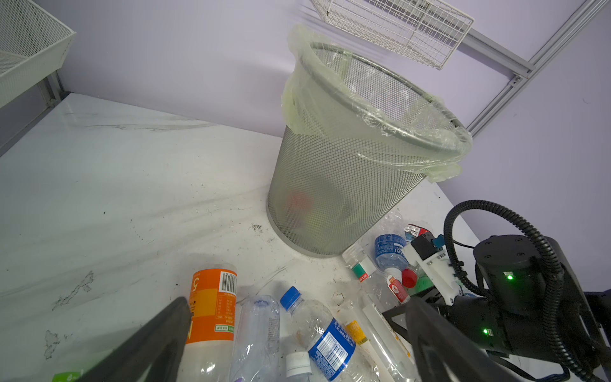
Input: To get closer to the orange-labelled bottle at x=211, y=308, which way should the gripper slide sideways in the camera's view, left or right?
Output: left
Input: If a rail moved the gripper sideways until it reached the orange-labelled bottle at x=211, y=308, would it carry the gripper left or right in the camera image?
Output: left
